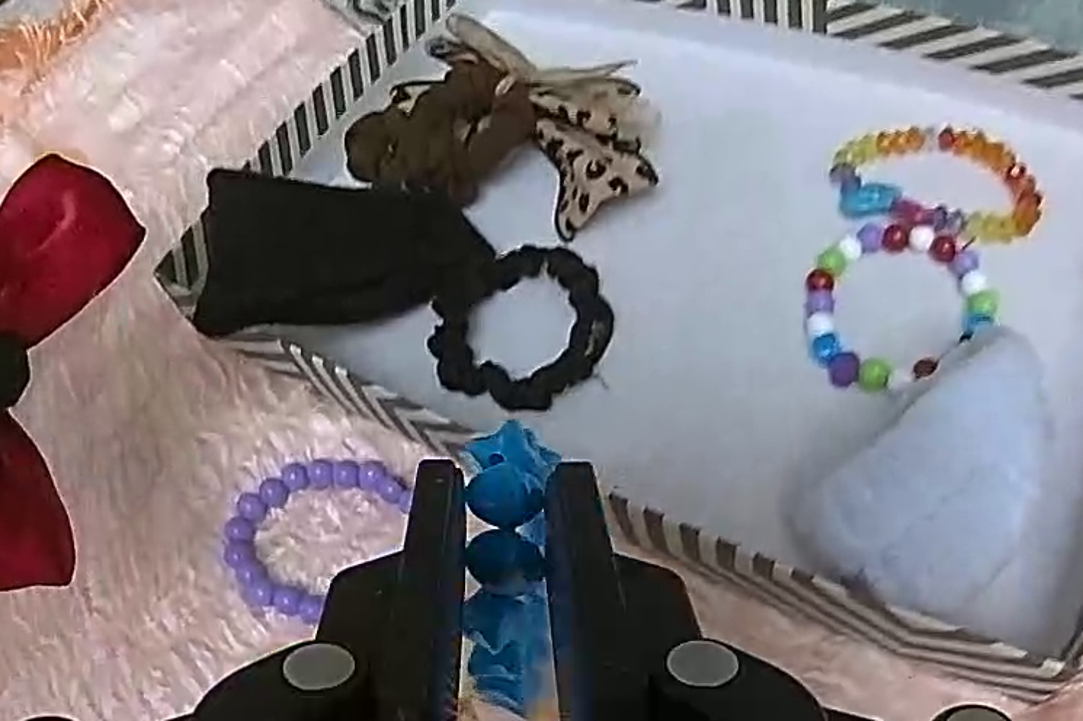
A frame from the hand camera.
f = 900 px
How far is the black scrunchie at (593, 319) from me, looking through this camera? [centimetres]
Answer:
~29.5 centimetres.
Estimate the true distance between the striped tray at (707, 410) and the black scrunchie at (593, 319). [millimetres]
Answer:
~49 millimetres.
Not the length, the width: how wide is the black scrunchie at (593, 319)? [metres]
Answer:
~0.063 metres.
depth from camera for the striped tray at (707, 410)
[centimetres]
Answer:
~27.0 centimetres.
